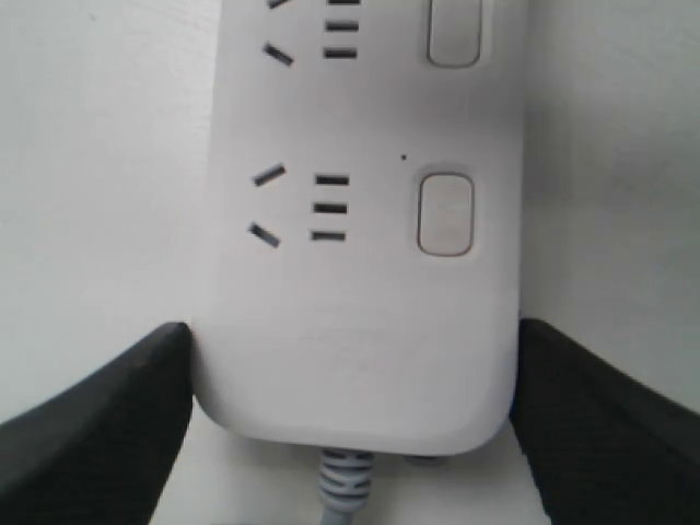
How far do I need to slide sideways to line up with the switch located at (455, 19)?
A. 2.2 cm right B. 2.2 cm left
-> A. 2.2 cm right
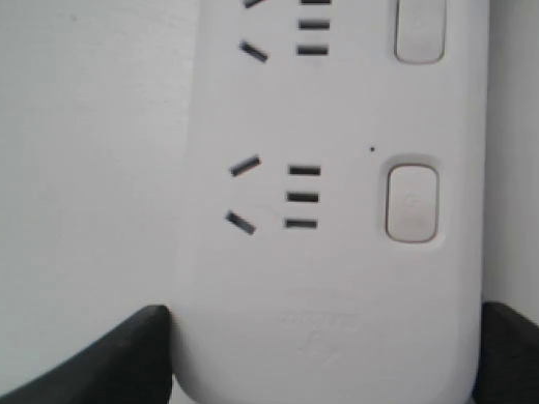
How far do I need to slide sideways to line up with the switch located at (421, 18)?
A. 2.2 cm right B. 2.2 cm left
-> A. 2.2 cm right
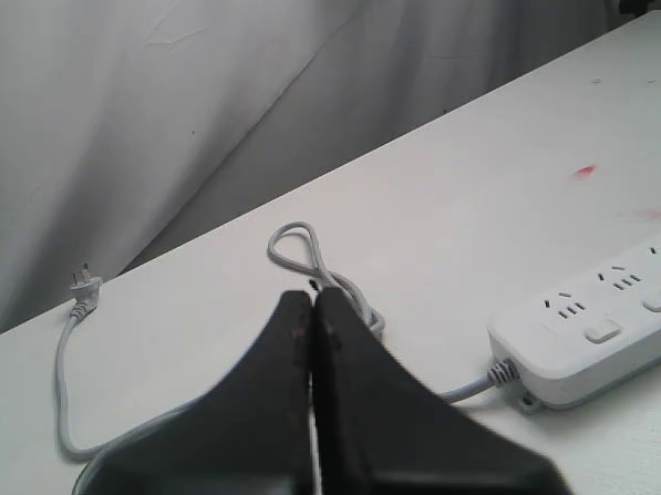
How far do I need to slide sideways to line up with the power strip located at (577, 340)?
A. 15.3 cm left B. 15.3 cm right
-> B. 15.3 cm right
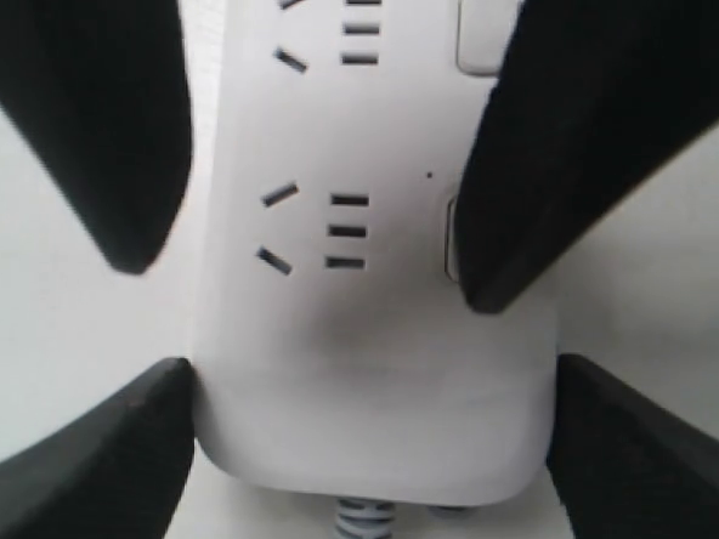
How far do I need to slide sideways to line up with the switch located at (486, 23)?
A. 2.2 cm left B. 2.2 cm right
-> B. 2.2 cm right
